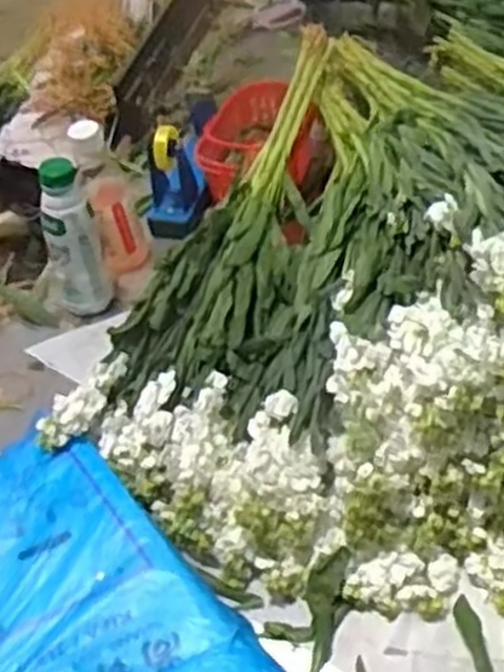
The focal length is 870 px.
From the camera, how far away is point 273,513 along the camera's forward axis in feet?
2.599

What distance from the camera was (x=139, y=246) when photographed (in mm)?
1168

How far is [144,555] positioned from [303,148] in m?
0.684

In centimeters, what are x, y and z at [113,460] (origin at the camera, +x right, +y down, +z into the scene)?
(-13.7, 12.5, 87.4)

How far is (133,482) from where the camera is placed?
857 mm

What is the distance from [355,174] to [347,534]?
1.401 ft

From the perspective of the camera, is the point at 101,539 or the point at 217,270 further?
the point at 217,270

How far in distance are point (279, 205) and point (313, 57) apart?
25.0 cm

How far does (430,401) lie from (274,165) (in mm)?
455

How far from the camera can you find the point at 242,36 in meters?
1.612

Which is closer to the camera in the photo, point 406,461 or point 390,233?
point 406,461

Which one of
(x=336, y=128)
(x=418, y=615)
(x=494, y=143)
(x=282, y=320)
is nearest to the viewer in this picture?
(x=418, y=615)

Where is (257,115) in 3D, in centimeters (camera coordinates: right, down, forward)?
(1.0, -33.0, 132.1)

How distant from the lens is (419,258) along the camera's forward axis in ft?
2.706

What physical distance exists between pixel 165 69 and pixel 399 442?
0.907m

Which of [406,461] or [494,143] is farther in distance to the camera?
[494,143]

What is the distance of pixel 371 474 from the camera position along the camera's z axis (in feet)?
2.529

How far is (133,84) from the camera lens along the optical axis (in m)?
1.382

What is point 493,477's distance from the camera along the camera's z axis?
0.764 meters

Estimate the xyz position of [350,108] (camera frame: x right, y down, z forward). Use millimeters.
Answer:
(130, -297, 1147)

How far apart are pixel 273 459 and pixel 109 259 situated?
0.433m

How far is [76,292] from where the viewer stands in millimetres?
1097

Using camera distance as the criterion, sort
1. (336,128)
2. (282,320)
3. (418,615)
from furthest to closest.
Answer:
(336,128), (282,320), (418,615)
